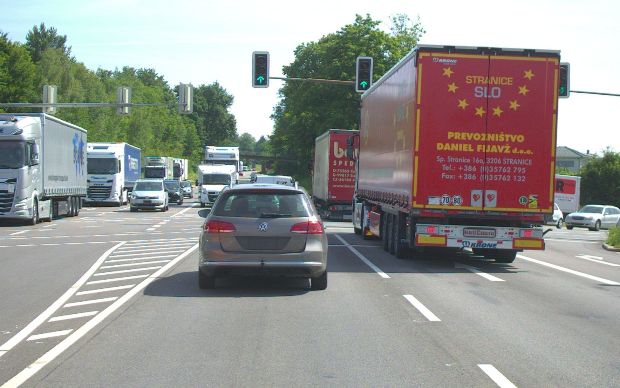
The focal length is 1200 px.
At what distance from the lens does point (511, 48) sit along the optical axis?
69.0 ft

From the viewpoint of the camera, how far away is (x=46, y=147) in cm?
4166

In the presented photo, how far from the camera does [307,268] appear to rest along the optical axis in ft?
50.0

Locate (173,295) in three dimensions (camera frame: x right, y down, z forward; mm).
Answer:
(-1779, 1320, 15663)

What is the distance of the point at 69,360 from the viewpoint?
10.0 meters

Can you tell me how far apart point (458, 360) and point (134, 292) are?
6.91 meters

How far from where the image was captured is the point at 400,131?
1023 inches

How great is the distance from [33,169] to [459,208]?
23612 millimetres

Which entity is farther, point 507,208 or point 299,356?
point 507,208

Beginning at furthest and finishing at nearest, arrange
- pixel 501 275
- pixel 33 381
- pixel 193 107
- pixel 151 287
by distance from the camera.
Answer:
pixel 193 107
pixel 501 275
pixel 151 287
pixel 33 381

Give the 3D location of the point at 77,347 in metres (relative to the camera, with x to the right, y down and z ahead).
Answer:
(-2.11, 1.38, 10.87)

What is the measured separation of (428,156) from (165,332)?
9.59 metres

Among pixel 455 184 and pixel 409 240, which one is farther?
pixel 409 240

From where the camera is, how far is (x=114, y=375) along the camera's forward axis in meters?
9.44

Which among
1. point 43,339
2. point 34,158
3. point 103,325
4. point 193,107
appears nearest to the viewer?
point 43,339

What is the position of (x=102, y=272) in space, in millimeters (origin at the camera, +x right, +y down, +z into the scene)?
(-3434, 1297, 19896)

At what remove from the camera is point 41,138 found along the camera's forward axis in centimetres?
4208

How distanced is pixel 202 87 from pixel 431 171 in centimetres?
3595

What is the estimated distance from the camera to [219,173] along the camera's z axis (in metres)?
73.1

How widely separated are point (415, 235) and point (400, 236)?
4.41 metres

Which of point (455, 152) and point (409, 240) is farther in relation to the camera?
point (409, 240)

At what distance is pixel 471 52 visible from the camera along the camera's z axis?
2099 cm

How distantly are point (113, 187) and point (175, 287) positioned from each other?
58539mm
